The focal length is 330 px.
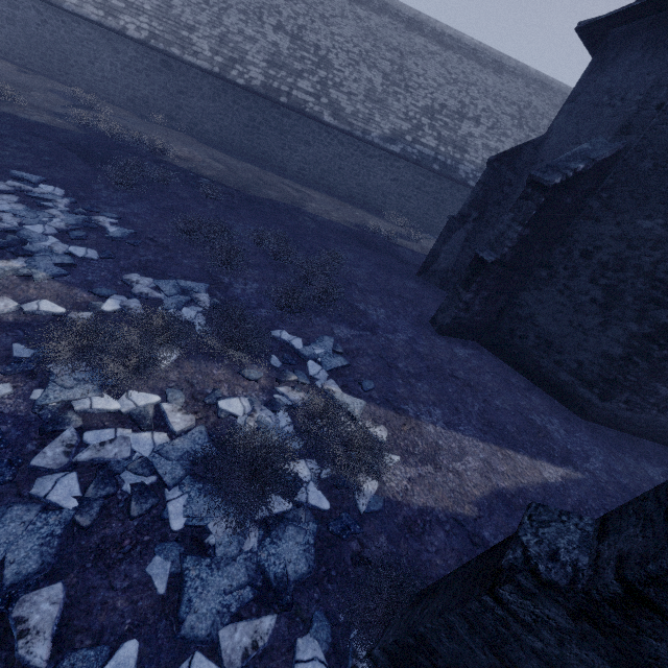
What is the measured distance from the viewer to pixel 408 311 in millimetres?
9344

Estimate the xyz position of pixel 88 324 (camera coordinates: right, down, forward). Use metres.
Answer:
(-3.52, -0.14, 4.78)

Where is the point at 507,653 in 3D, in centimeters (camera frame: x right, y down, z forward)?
(106, 196, 204)

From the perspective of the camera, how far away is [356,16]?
57.8 ft

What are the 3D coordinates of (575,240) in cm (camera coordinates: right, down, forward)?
(536, -207, 741)

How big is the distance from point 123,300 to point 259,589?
4.73m

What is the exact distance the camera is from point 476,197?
1023cm

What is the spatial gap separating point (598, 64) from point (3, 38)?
923 inches

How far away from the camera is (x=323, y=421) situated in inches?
192

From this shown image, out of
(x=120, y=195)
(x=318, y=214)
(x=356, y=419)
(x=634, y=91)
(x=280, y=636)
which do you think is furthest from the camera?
(x=318, y=214)

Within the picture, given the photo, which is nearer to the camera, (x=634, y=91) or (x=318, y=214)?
(x=634, y=91)

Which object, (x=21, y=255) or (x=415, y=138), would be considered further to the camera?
(x=415, y=138)

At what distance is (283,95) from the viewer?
15578 millimetres

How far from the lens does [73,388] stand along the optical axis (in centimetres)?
403

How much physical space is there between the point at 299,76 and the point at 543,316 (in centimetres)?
1573

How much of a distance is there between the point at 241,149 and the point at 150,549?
18.1m

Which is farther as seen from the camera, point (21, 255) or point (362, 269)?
point (362, 269)

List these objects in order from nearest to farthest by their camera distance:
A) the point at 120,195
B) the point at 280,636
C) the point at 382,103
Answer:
1. the point at 280,636
2. the point at 120,195
3. the point at 382,103

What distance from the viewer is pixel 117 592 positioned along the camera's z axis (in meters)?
2.84

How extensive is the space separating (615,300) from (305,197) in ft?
39.1

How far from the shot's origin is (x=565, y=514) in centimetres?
217

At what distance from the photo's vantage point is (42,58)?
607 inches

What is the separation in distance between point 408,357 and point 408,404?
1.53 meters
